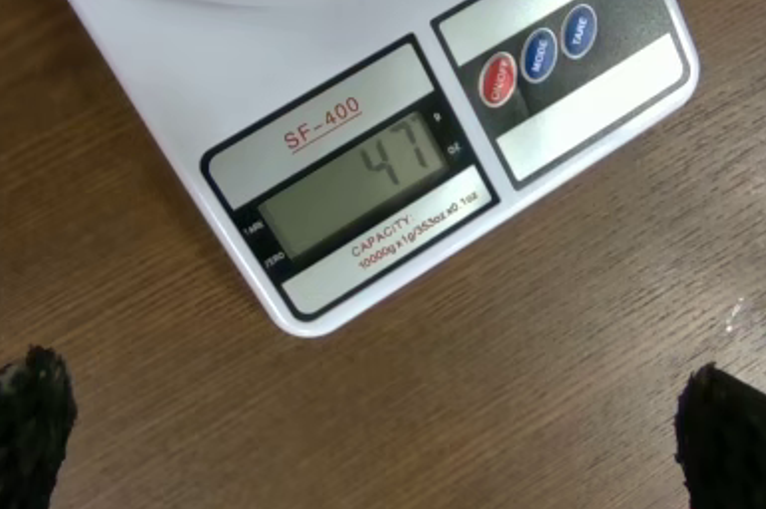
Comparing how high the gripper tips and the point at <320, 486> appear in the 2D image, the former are higher.
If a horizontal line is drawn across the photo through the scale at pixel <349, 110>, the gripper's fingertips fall below it.
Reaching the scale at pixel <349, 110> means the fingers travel 0 inches to the left, 0 inches up and 4 inches forward.
